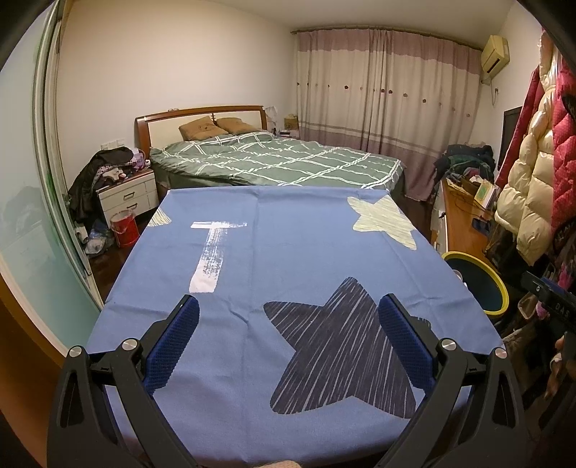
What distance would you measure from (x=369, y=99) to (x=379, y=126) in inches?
17.22

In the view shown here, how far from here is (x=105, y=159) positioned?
4.371 ft

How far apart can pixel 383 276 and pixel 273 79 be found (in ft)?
11.693

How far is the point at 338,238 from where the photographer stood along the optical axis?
42.1 cm

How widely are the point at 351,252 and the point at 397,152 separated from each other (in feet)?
9.600

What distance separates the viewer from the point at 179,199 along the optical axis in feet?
1.678

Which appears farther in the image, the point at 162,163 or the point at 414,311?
the point at 162,163

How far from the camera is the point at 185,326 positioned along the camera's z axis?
91mm

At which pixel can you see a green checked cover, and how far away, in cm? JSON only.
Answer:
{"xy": [274, 162], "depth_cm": 159.3}

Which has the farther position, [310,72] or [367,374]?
[310,72]

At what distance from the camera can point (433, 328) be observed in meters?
0.236

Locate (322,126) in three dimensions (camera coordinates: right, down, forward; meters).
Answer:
(0.577, -1.735, 3.138)

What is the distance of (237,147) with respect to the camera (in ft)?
6.689

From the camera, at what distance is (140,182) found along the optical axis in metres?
1.629

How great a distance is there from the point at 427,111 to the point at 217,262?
10.478 feet

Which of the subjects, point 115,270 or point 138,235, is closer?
point 115,270

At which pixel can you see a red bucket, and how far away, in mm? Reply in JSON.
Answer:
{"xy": [124, 227], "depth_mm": 1451}

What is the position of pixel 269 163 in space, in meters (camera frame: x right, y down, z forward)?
(-0.121, -0.542, 1.562)

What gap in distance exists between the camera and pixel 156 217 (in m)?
0.452
